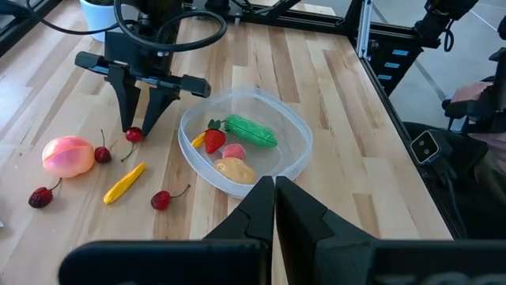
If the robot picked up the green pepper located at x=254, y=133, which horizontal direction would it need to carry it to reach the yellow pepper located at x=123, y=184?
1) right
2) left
2
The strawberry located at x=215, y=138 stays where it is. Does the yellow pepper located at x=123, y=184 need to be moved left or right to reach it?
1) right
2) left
1
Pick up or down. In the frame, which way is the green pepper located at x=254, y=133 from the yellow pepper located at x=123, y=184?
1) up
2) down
1
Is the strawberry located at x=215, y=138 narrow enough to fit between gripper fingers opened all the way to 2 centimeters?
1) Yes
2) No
2
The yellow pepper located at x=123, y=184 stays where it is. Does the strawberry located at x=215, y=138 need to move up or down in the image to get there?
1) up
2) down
2
